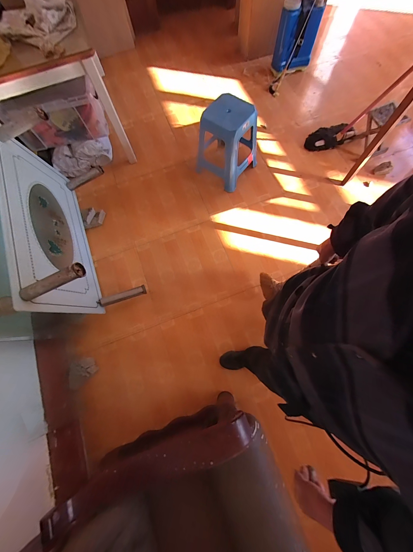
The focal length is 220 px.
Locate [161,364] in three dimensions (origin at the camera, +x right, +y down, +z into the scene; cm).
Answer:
(-27.4, 53.4, 132.6)

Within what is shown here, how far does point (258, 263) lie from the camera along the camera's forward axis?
149.8cm

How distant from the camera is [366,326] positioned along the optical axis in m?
0.226

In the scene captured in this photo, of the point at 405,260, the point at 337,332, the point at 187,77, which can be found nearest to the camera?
the point at 405,260

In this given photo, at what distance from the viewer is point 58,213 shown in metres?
1.290

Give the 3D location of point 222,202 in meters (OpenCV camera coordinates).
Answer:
(0.123, -0.555, 1.640)

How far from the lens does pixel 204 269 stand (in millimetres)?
1487

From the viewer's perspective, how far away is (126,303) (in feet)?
4.612

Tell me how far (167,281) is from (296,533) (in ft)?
4.218

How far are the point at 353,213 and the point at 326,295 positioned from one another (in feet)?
0.941

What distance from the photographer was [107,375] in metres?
1.341

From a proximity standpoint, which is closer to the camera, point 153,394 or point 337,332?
point 337,332

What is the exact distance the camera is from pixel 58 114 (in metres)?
1.413

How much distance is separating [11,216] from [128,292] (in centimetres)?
67.6

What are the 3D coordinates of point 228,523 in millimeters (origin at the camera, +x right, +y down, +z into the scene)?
(87, 955, 847)

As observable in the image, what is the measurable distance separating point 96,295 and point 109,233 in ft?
1.673

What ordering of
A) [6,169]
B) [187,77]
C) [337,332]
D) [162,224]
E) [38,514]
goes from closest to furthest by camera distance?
[337,332], [38,514], [6,169], [162,224], [187,77]

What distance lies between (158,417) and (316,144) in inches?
88.08

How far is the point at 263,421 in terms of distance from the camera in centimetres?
119.4

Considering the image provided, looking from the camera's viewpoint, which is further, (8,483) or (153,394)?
(153,394)

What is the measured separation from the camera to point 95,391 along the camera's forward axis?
1.319 m

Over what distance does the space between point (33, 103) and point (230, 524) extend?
7.632 feet

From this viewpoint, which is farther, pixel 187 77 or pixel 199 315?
pixel 187 77
